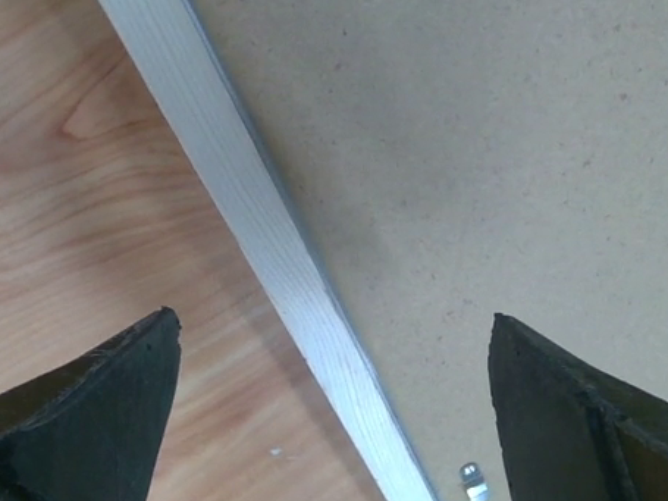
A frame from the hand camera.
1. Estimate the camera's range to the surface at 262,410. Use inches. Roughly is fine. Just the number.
9
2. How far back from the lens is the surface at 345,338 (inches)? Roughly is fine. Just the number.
8
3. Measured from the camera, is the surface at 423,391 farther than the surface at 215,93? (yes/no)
Yes.
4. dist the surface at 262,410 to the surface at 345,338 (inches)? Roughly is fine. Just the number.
2
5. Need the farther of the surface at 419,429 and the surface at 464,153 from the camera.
surface at 419,429
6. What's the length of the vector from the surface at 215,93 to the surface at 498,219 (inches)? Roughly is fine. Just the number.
4
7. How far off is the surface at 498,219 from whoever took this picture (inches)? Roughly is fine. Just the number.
8
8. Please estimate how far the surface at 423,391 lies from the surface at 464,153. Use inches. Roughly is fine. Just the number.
3
